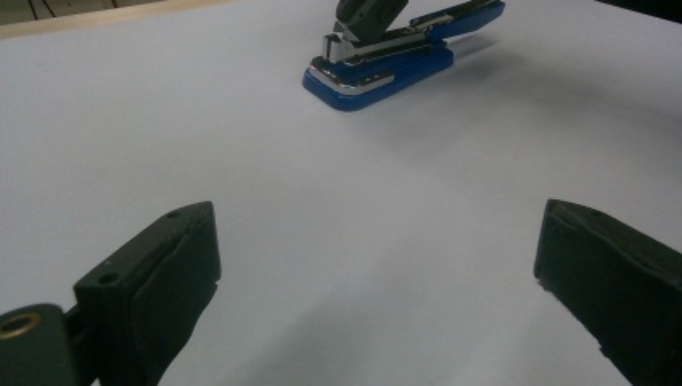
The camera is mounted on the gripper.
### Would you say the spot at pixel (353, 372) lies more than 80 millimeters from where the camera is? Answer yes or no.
yes

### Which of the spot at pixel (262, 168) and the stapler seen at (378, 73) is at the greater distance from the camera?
the stapler seen at (378, 73)

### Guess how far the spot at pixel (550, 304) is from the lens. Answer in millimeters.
155 millimeters

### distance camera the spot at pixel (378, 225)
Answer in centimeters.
17.8 centimeters

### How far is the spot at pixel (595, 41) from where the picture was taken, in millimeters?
378 millimeters

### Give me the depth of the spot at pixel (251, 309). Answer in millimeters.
143 millimeters

